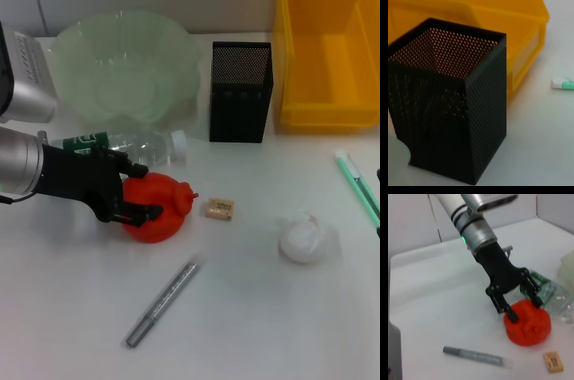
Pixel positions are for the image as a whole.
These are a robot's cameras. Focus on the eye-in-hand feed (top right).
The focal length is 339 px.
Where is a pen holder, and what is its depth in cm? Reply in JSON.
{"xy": [445, 97], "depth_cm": 23.5}
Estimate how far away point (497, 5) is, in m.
0.417
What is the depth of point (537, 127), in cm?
35.2
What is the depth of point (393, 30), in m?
0.339
